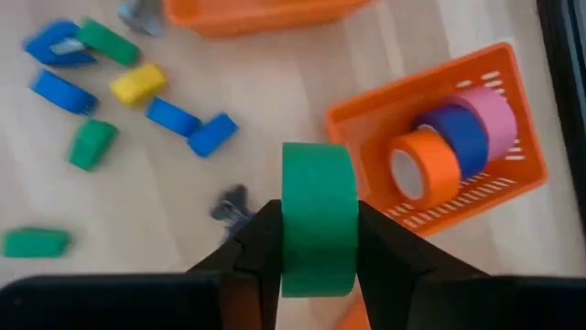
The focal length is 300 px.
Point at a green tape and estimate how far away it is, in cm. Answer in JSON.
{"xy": [318, 218], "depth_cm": 9.2}
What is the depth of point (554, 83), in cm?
29.0
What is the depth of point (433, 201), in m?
0.217
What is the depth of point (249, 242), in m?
0.071
